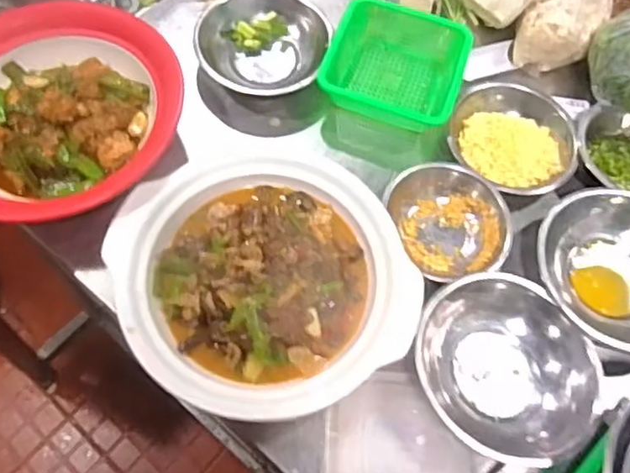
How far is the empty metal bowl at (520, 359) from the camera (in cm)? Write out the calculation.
Endpoints: (502, 273), (502, 463)
Real size ≈ 19.1 cm
Apparent size = 463 − 273 = 190 px
Focal length ≈ 620 px
Distance from the camera = focal length × real size ÷ apparent size = 620 × 19.1 ÷ 190 = 62.3 cm
